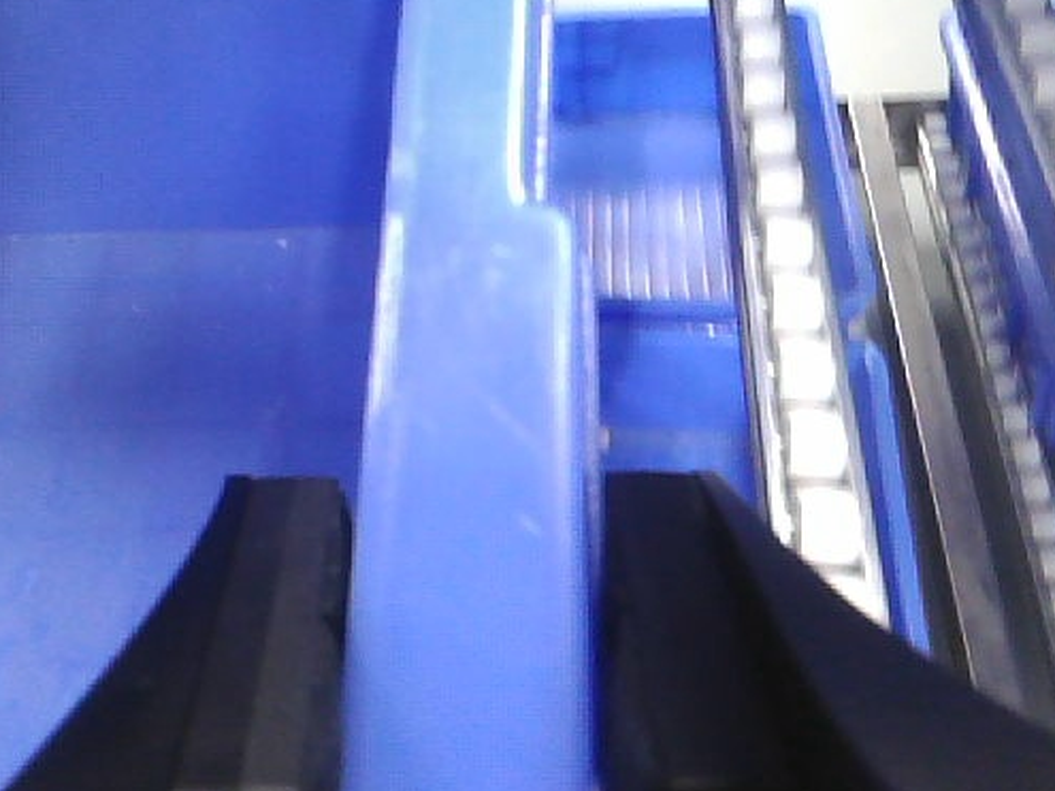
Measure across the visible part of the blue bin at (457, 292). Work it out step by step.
Actual size ≈ 2.2 cm
Endpoints: (378, 291), (591, 294)
Size in pixels = √((591 - 378)² + (294 - 291)²) = 213 px
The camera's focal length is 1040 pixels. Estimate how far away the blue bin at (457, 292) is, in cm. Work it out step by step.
Depth = focal length · actual size / size in pixels = 1040 · 2.2 / 213 = 10.7 cm
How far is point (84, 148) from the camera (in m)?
0.29
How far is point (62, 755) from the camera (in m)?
0.07
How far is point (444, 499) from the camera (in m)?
0.10
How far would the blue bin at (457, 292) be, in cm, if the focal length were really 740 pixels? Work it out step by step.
Depth = focal length · actual size / size in pixels = 740 · 2.2 / 213 = 7.6 cm
